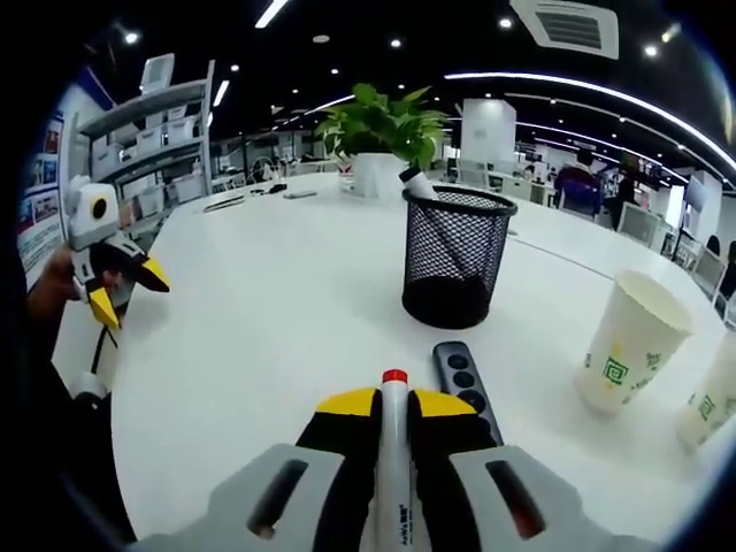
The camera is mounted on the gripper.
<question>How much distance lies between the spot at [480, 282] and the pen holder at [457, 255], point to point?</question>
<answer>As the crow flies, the spot at [480, 282] to the pen holder at [457, 255] is 0.03 m.</answer>
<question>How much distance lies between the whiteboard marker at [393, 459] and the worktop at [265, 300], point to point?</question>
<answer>As the crow flies, the whiteboard marker at [393, 459] to the worktop at [265, 300] is 0.19 m.</answer>
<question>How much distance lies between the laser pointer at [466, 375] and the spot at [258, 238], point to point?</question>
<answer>As the crow flies, the laser pointer at [466, 375] to the spot at [258, 238] is 0.39 m.</answer>
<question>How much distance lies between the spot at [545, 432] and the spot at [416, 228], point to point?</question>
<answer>As the crow flies, the spot at [545, 432] to the spot at [416, 228] is 0.17 m.</answer>
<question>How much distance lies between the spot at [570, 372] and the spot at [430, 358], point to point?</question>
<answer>As the crow flies, the spot at [570, 372] to the spot at [430, 358] is 0.12 m.</answer>
